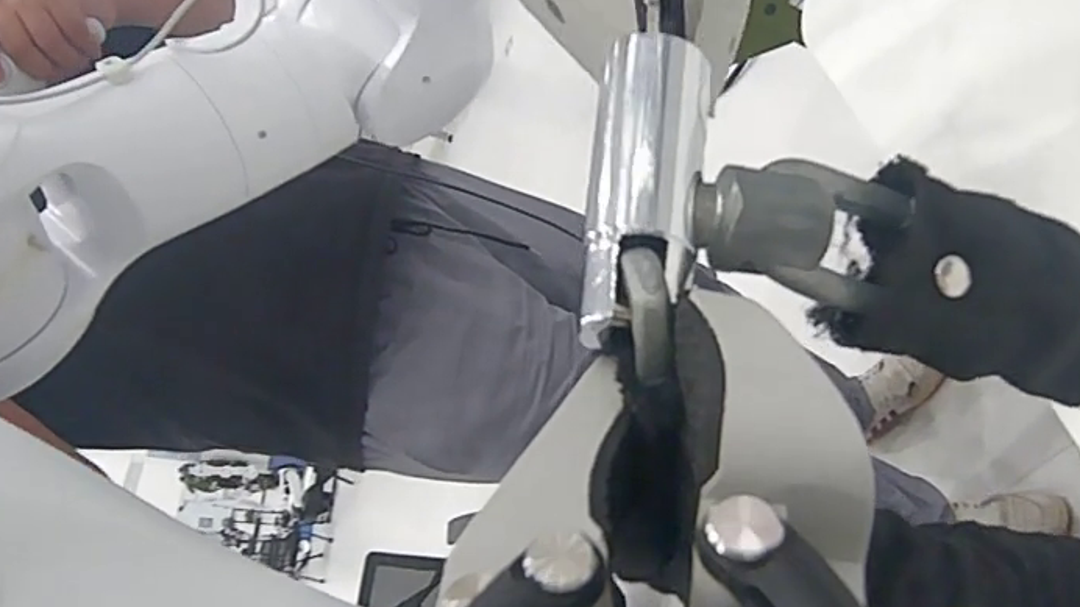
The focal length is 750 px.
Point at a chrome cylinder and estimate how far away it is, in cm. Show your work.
Pixel: (657, 89)
Endpoints: (588, 185), (692, 198)
Size in the image = √((692 − 588)² + (198 − 185)²) = 105 px
Actual size ≈ 1.7 cm
Distance = focal length × actual size ÷ size in the image = 750 × 1.7 ÷ 105 = 12.1 cm
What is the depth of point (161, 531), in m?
0.265
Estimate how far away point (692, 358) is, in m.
0.107
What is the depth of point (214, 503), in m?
5.368
